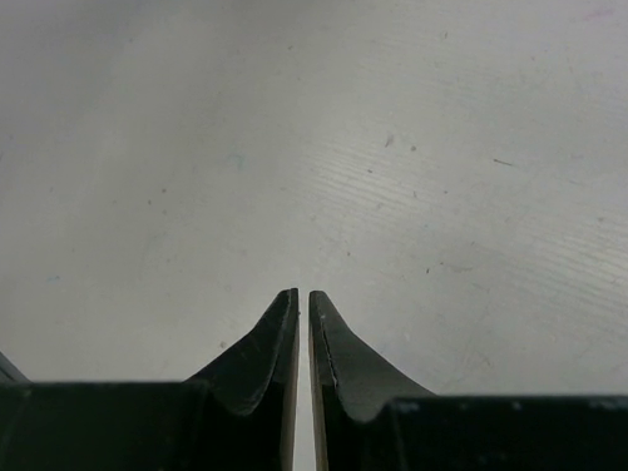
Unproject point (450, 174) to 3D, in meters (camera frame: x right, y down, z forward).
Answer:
(0.071, -0.032, 0.260)

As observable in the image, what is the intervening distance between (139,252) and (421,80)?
0.226m

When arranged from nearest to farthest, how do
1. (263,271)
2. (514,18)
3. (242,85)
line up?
(514,18) → (263,271) → (242,85)

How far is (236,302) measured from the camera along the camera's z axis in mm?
309

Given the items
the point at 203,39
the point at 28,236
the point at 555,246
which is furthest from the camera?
the point at 28,236

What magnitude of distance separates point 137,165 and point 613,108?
31.0 cm

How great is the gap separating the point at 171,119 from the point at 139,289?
12.7 cm

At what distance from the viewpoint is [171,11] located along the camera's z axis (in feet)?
1.271

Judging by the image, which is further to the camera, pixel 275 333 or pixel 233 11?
pixel 233 11

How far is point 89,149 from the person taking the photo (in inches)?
15.95

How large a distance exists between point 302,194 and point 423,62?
4.02 inches

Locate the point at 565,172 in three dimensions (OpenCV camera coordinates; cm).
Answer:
(11.9, -3.0, 23.4)

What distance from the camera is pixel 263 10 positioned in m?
0.341

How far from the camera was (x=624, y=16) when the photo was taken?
234mm

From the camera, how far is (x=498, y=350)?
234mm

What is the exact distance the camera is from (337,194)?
0.289 meters

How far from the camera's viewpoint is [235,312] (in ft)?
1.011

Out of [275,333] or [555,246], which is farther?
[555,246]

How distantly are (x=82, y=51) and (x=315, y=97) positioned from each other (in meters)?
0.254

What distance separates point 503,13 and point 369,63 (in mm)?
77

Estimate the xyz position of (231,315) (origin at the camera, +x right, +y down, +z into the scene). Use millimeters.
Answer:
(-52, 50, 310)

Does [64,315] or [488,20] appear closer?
[488,20]

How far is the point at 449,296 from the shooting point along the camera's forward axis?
249mm
